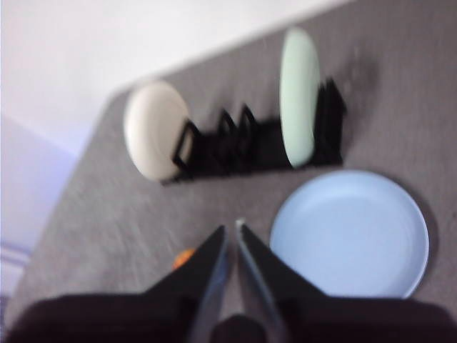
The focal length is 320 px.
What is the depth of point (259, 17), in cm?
75.6
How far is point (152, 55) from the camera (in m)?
0.921
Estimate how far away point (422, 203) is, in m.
0.408
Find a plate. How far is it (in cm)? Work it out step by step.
Location: (350, 230)
Edges: (272, 232), (427, 235)
Size in pixels = sqrt((427 - 272)^2 + (235 - 232)^2) = 155 px
True size ≈ 20.3 cm
Depth = focal length * true size / size in pixels = 320 * 20.3 / 155 = 41.9 cm
